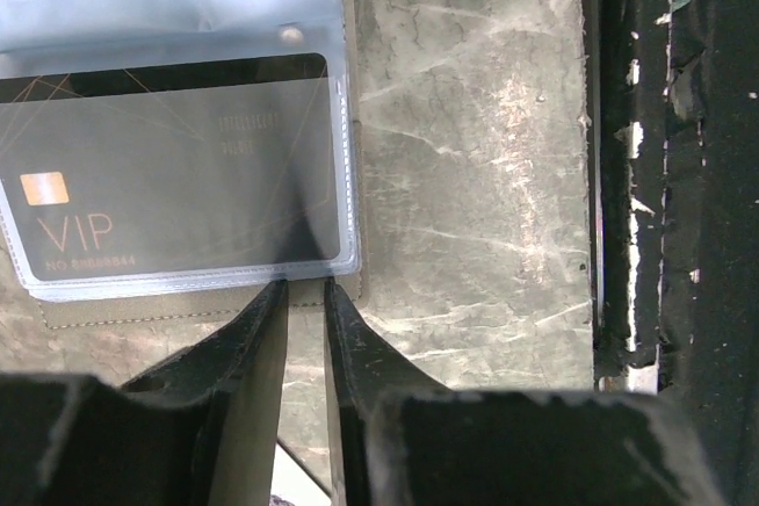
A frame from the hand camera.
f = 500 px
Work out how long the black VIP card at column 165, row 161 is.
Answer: approx. 8 centimetres
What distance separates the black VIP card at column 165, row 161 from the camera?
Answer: approx. 12 centimetres
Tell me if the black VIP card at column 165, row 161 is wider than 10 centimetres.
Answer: no
